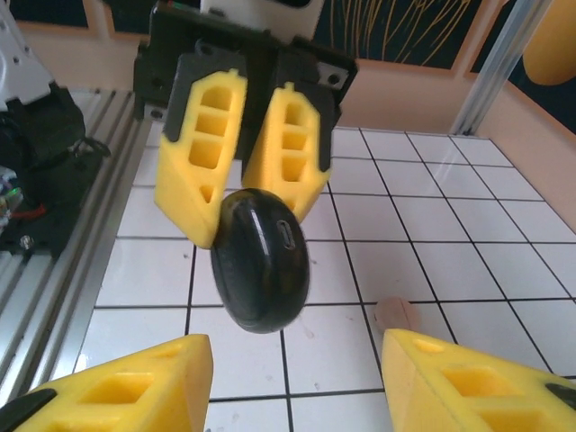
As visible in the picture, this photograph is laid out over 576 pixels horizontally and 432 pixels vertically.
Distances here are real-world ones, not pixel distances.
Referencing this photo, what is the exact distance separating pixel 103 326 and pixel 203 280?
0.371 feet

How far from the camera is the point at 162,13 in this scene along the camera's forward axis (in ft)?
0.449

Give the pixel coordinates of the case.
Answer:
(263, 271)

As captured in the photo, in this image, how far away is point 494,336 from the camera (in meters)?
0.417

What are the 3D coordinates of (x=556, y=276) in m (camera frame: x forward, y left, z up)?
(0.501, -0.383, -0.081)

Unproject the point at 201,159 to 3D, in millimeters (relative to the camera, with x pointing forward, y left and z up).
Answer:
(129, 31, 22)

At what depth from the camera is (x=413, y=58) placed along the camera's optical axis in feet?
2.339

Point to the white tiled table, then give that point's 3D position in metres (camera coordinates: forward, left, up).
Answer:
[432,261], at (0.489, -0.200, -0.057)

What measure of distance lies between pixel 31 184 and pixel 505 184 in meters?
0.744

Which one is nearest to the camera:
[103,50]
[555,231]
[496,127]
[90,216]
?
[90,216]

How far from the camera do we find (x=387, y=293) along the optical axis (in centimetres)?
44.0

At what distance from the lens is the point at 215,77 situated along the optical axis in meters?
0.132

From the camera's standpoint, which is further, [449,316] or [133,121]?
[133,121]

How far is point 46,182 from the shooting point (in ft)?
1.389

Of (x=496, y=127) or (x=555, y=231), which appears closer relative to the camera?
(x=555, y=231)

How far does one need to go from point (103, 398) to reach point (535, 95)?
82.0cm

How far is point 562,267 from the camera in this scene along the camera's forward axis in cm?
51.6

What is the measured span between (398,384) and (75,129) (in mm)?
441

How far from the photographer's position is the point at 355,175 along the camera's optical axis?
60.6 cm
